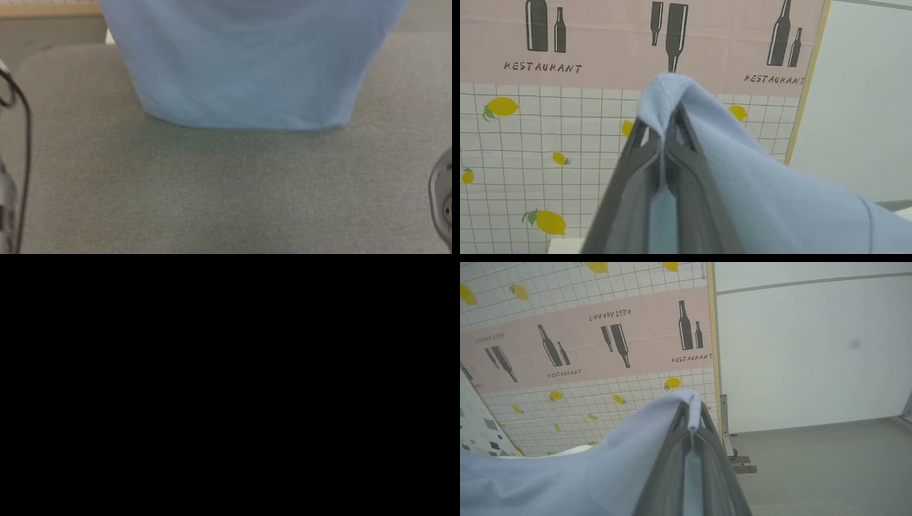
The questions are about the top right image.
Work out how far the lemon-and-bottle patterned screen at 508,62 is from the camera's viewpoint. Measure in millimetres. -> 583
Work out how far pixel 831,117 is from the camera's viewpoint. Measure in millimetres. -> 1084
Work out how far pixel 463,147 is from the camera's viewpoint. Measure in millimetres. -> 642
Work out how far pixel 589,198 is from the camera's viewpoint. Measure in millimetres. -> 781
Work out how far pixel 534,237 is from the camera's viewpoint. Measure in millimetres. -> 795
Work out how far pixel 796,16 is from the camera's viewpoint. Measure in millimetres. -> 698
